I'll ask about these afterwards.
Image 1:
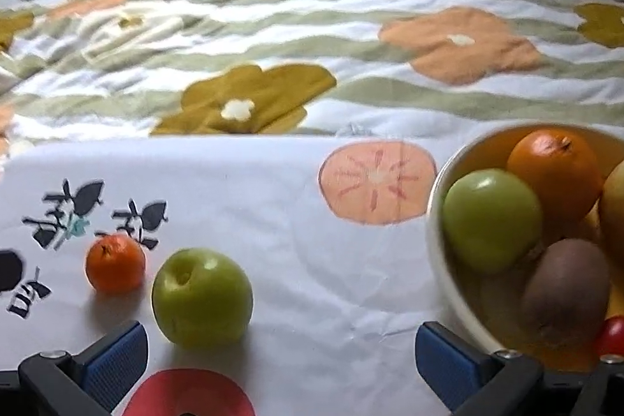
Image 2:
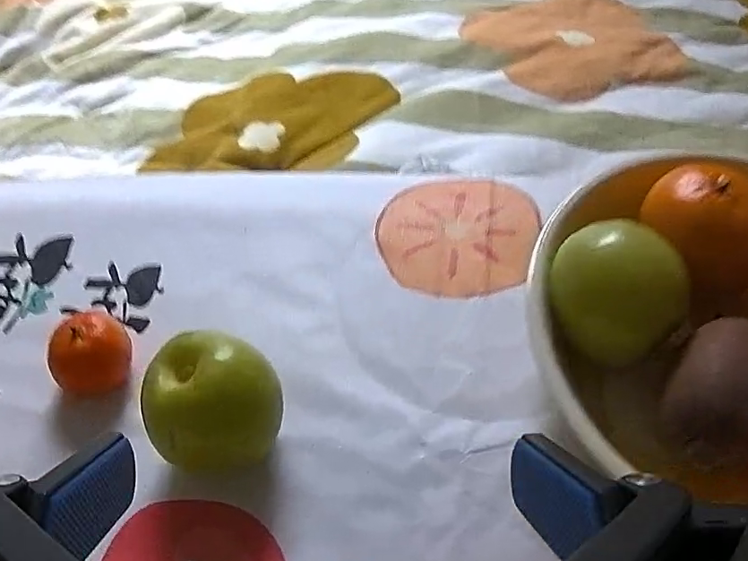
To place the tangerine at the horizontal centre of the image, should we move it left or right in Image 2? left
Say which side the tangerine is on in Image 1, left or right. right
